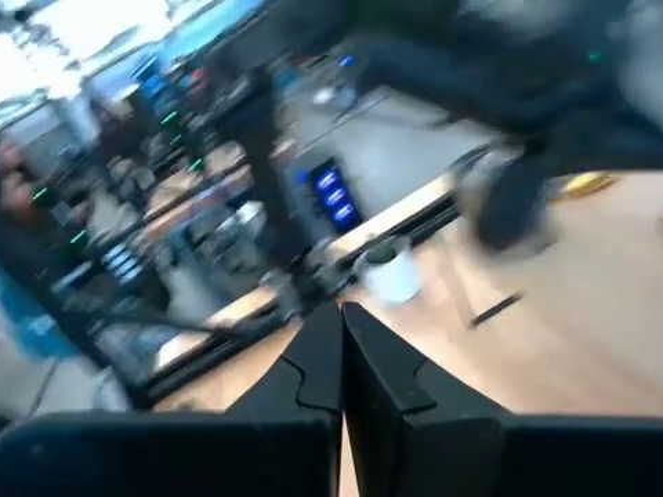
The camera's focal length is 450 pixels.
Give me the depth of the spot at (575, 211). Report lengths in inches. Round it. The camera is 18 in from the spot at (575, 211).
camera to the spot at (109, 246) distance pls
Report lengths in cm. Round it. Its depth is about 197 cm.
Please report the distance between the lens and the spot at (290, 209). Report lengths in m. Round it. It's 0.69 m away.
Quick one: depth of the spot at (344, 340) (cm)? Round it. It's 8 cm away.
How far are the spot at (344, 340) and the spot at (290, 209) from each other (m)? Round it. About 0.62 m, straight-line.
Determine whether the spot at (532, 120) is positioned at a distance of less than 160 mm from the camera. No.
